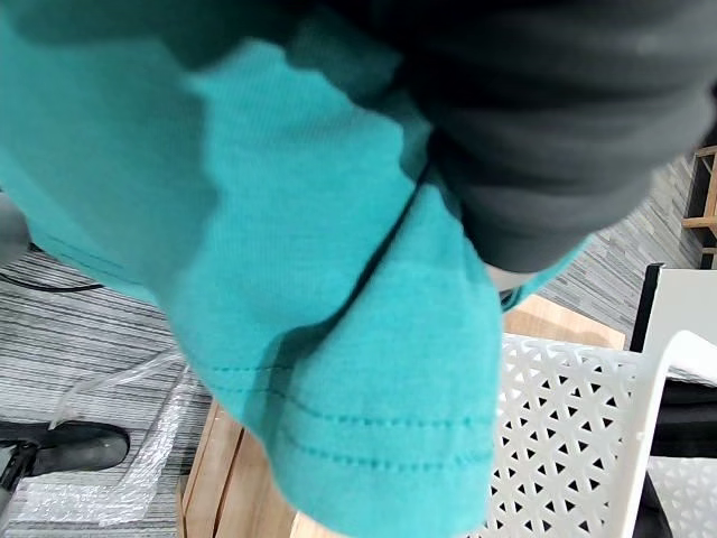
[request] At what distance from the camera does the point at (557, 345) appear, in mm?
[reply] 236 mm
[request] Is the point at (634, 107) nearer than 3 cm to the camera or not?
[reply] no
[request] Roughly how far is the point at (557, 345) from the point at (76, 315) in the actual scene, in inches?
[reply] 27.7 in
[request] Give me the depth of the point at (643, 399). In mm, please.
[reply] 186 mm
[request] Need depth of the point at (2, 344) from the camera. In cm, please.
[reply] 52.3 cm
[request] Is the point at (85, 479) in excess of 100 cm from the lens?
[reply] no
